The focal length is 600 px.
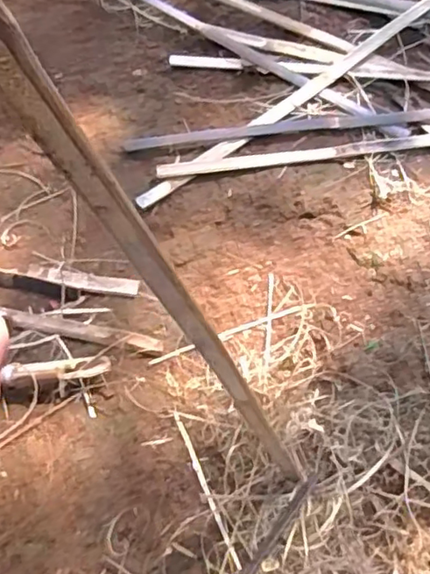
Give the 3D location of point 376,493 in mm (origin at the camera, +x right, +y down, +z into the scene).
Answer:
(223, 282, 813)

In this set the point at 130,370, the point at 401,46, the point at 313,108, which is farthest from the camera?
the point at 401,46

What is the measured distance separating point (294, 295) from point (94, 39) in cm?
77.1

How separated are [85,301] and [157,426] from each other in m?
0.24

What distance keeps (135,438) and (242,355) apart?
0.20m

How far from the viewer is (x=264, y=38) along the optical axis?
50.27 inches

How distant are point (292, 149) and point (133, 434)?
1.948 feet

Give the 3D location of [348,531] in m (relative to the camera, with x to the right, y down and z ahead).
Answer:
(0.177, 0.319, 0.786)

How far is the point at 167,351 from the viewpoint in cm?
94.3

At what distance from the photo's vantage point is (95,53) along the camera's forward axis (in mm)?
1311

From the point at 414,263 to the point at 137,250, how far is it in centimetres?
71.6

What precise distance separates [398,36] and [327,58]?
0.724 ft

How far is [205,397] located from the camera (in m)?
0.90

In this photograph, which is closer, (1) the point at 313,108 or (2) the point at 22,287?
(2) the point at 22,287

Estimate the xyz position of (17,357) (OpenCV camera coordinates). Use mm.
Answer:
(-290, 103, 940)

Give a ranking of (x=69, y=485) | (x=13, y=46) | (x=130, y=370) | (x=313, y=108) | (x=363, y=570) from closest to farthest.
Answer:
(x=13, y=46) → (x=363, y=570) → (x=69, y=485) → (x=130, y=370) → (x=313, y=108)

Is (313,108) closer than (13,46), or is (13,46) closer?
(13,46)

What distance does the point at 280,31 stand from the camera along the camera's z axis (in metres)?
1.30

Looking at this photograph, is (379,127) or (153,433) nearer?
(153,433)

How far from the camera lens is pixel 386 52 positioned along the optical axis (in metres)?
1.30

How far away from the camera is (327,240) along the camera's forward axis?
1038 millimetres

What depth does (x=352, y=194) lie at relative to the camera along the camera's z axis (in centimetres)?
107.4

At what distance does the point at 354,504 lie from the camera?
795 mm
